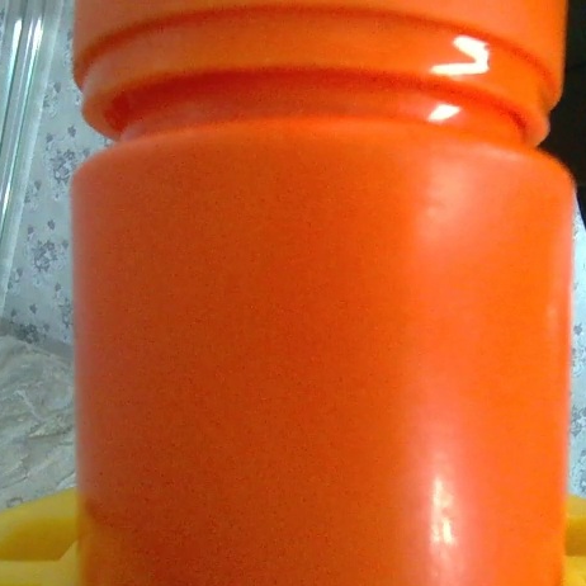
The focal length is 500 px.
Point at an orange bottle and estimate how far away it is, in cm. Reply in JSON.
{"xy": [324, 214], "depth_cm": 4.2}
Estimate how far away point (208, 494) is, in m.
0.04
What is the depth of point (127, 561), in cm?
4.9
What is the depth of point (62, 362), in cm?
64.4
